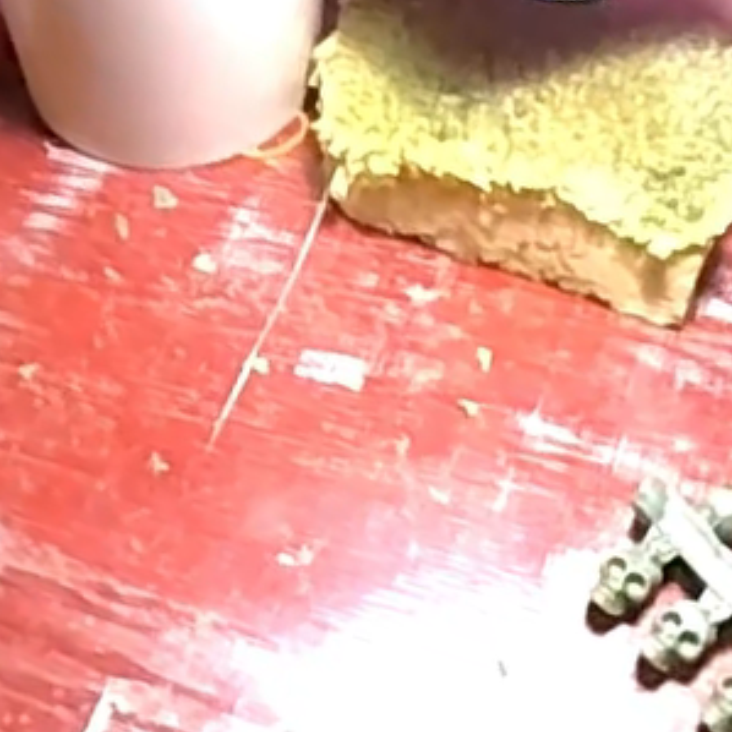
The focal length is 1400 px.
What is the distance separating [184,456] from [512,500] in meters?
0.09

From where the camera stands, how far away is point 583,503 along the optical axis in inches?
14.66

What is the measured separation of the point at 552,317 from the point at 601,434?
0.139 feet

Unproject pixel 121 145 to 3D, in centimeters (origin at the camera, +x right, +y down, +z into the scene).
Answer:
(-7.8, -7.0, 44.4)

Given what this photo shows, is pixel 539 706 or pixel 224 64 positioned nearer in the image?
pixel 539 706

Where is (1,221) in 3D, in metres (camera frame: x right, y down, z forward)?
(-0.112, -0.044, 0.428)

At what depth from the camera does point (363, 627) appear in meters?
0.35

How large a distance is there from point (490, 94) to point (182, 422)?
130 millimetres

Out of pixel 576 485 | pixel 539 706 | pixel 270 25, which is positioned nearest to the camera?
pixel 539 706

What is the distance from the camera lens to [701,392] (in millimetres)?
397

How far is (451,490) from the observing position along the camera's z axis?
37.3cm

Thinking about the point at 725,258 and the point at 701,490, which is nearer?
the point at 701,490

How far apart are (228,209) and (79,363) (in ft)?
0.24

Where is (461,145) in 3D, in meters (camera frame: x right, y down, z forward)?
(0.027, -0.062, 0.399)

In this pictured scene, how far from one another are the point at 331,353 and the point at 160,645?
0.10m

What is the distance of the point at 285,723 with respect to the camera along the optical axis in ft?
1.09

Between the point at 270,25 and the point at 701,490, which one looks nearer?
the point at 701,490

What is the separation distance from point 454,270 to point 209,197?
0.08 meters

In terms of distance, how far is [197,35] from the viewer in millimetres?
411

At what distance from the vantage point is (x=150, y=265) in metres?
0.42

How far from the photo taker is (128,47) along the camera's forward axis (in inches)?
16.19

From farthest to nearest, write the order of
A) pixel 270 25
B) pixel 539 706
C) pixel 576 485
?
pixel 270 25 > pixel 576 485 > pixel 539 706

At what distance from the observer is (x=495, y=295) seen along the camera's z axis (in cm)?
41.6
